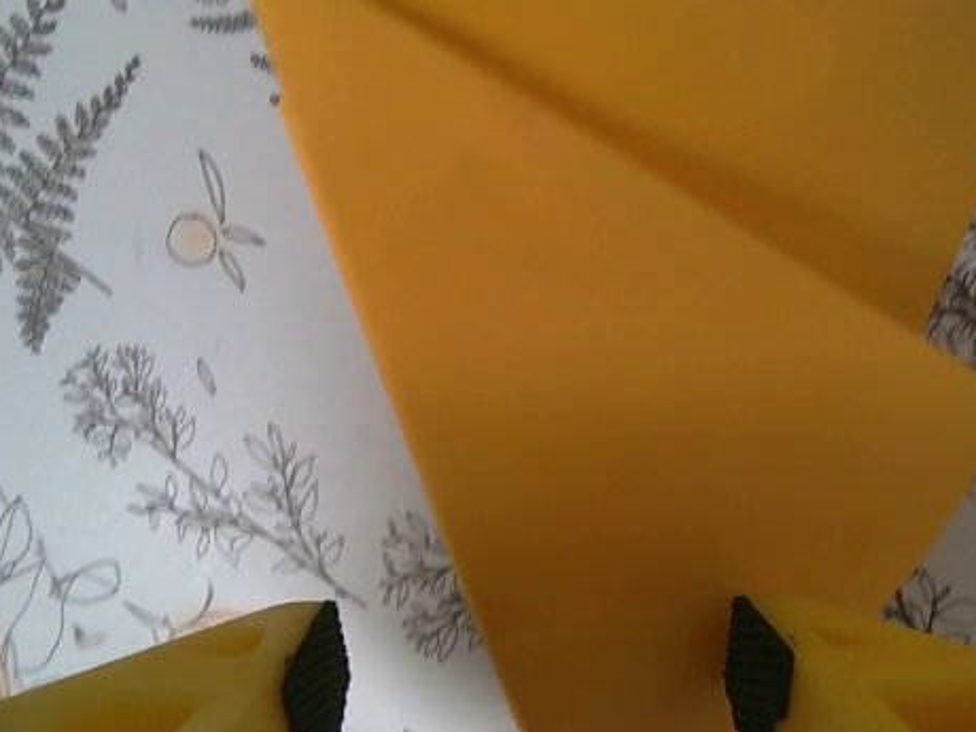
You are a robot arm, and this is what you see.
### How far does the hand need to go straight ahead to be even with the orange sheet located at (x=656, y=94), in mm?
~44 millimetres

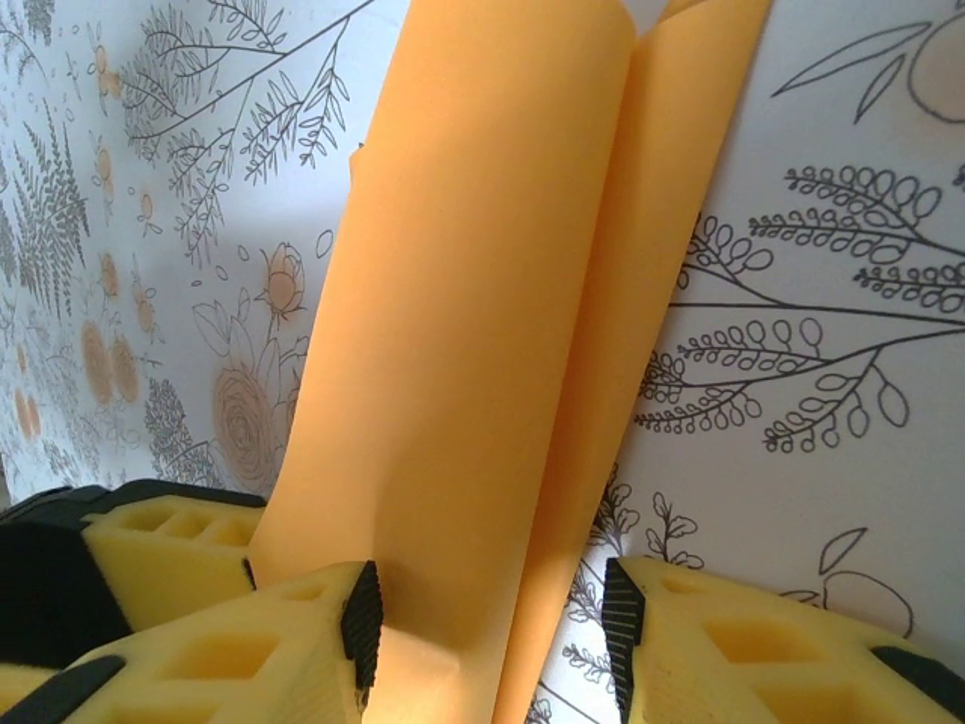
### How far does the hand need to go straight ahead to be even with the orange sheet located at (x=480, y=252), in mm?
~8 millimetres

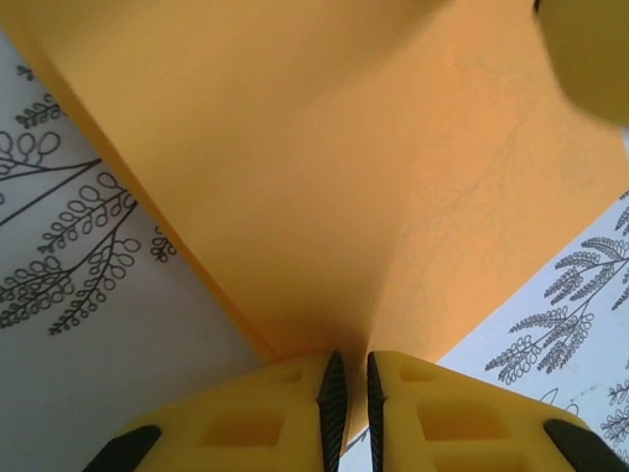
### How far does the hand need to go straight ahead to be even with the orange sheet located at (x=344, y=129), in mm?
~13 millimetres

